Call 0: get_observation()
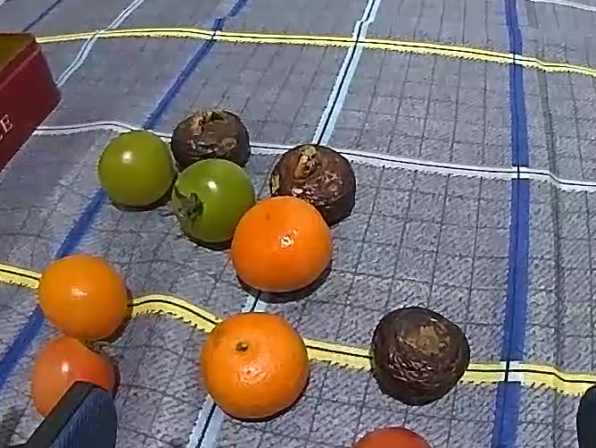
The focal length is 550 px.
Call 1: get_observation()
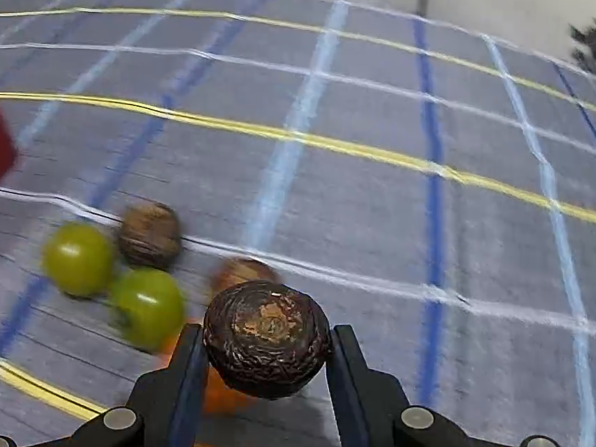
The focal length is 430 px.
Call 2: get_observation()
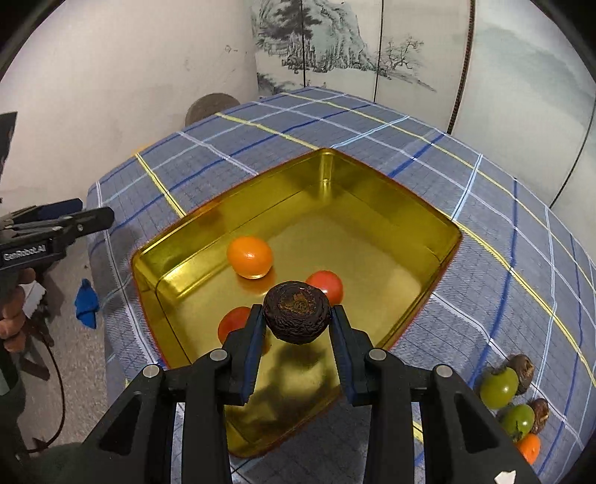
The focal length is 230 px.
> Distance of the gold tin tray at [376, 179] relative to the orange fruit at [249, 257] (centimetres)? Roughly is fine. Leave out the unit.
15
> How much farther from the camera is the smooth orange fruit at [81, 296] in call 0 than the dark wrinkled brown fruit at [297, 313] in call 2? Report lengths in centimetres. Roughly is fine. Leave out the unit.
9
